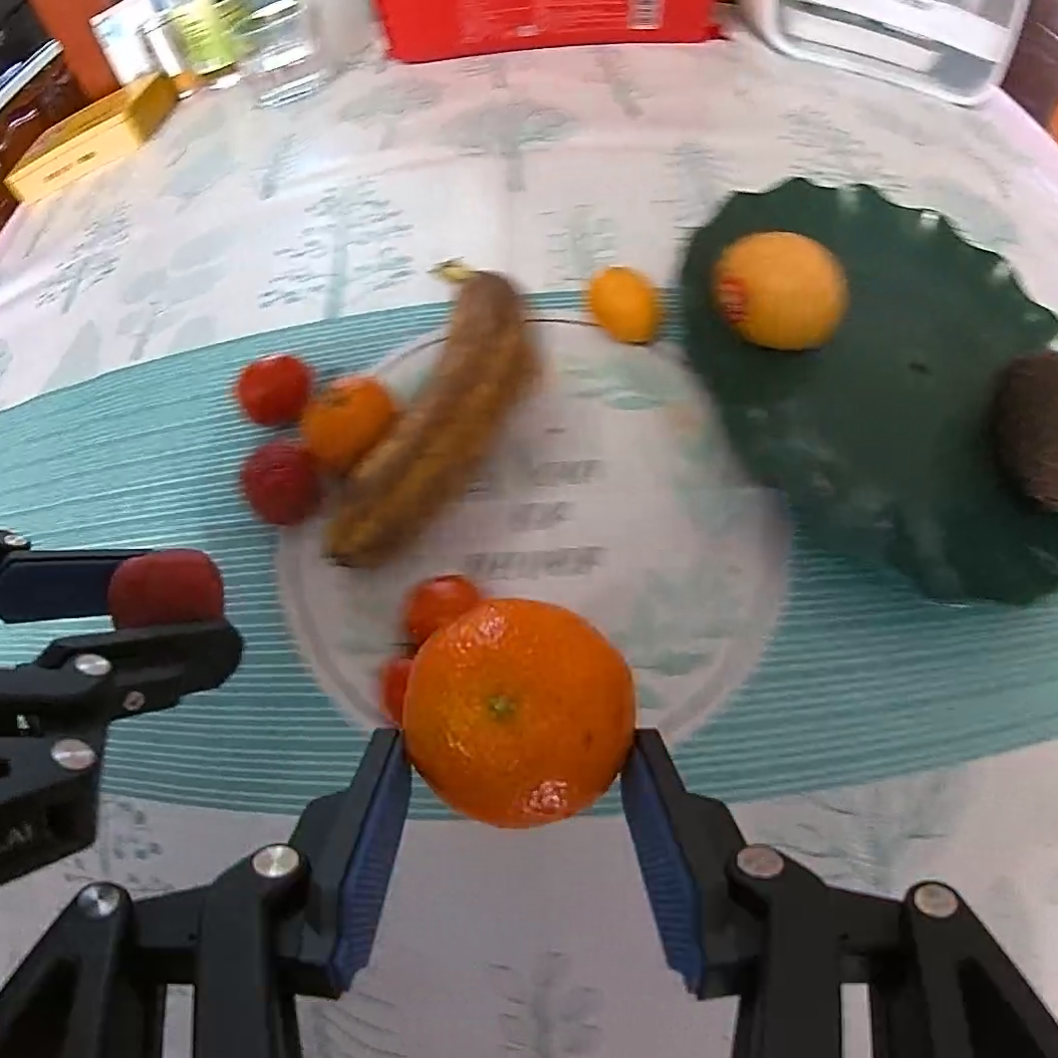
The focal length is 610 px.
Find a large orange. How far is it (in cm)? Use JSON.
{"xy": [519, 713], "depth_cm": 10.4}
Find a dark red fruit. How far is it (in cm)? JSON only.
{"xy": [168, 589], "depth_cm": 13.2}
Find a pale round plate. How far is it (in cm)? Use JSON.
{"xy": [715, 537], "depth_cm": 22.7}
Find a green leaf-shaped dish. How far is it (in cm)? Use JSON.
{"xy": [895, 457], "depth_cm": 22.2}
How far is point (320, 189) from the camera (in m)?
0.321
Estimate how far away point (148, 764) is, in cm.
21.8
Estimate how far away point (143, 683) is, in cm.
11.0
